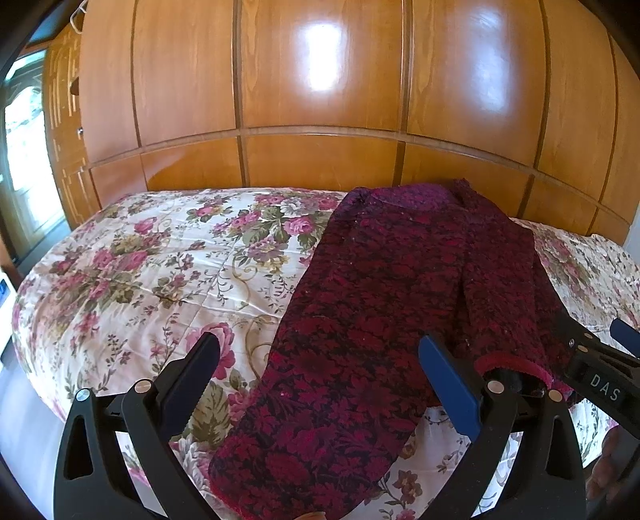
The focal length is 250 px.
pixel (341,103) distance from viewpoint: 43.3 centimetres.
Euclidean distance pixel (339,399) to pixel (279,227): 27.6 centimetres.
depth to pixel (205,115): 47.9 centimetres.
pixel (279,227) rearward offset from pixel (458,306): 15.1 centimetres.
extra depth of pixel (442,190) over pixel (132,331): 20.9 centimetres.
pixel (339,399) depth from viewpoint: 14.0 centimetres.
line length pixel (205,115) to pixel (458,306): 64.4 centimetres.
